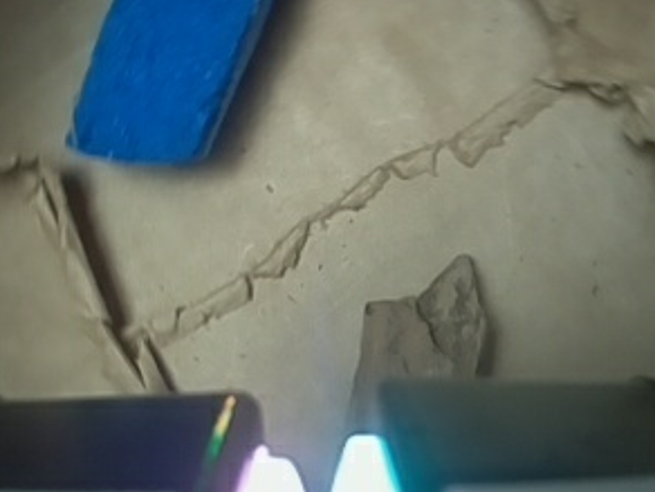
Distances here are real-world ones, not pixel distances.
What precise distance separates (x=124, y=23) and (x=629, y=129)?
0.094 m

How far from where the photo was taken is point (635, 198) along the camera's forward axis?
0.142 metres

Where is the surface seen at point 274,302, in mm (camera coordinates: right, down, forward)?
(-10, 11, 149)

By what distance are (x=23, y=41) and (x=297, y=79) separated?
61 millimetres

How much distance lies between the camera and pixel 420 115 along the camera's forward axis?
147mm

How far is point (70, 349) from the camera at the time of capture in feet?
0.491

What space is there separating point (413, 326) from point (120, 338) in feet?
0.194

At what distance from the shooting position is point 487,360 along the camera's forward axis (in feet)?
0.475

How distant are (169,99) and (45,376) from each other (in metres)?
0.063

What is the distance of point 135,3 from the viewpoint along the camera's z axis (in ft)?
0.434

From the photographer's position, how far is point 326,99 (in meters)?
0.149

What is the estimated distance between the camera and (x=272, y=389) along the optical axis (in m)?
0.149

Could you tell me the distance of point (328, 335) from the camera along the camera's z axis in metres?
0.148

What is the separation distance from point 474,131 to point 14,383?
10.7 centimetres

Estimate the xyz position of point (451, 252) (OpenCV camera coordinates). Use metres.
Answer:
(0.024, 0.001, 0.146)

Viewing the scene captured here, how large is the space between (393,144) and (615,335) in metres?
0.055

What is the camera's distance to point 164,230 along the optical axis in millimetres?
153

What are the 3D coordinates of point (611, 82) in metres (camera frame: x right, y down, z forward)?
(0.052, -0.030, 0.136)
